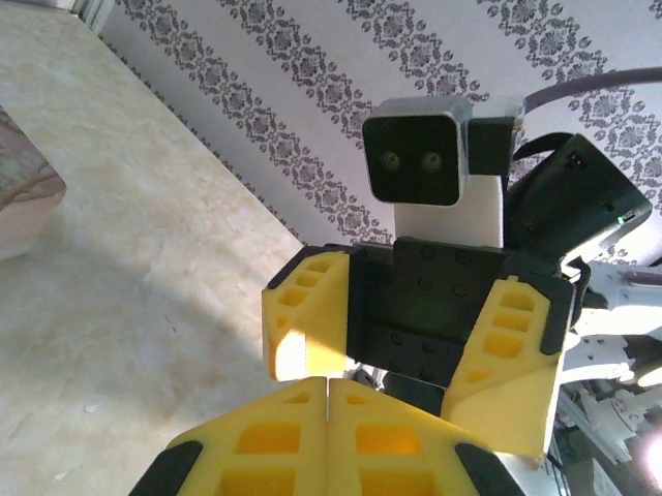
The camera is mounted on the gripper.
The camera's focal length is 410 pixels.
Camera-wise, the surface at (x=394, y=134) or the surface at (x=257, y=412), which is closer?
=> surface at (x=257, y=412)
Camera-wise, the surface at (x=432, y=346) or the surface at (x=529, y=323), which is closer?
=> surface at (x=529, y=323)
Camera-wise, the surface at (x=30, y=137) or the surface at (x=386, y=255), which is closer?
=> surface at (x=386, y=255)
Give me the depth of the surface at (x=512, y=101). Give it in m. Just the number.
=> 0.165
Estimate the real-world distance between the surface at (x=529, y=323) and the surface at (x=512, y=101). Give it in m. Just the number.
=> 0.092
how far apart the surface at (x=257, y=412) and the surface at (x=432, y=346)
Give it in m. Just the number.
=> 0.131
